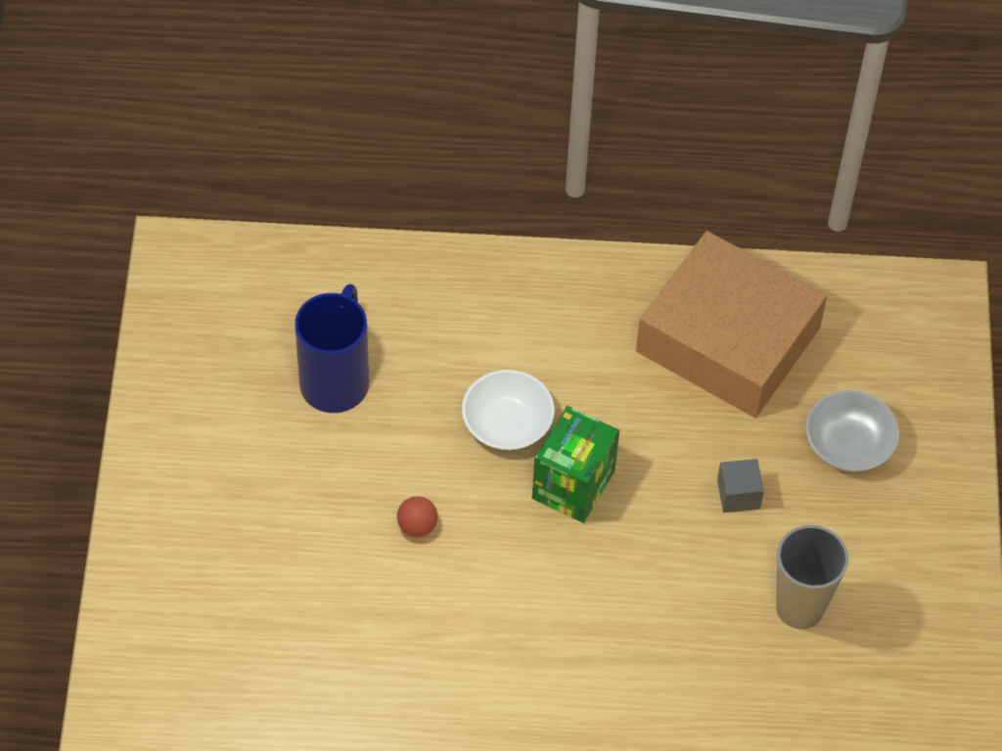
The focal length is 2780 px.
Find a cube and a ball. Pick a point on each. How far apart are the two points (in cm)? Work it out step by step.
Cube: pixel (740, 485), depth ≈ 269.1 cm
Ball: pixel (417, 516), depth ≈ 266.4 cm
Offset across the image ≈ 31.3 cm
Depth offset = 269.1 - 266.4 = 2.7 cm
Total distance = √(offset across the image² + depth offset²) = √(31.3² + 2.7²) = 31.4 cm
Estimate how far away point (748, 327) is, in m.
2.757
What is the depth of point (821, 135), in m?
4.067
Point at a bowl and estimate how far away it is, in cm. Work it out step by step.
Pixel: (852, 430)
Opposite edges: (820, 399), (883, 462)
Size in the image = √((883 - 820)² + (462 - 399)²) = 89 px
True size ≈ 8.8 cm
Distance = focal length · true size / size in the image = 2780 · 8.8 / 89 = 274.9 cm
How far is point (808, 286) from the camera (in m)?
2.784
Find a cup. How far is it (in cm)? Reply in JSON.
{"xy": [808, 574], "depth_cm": 265.3}
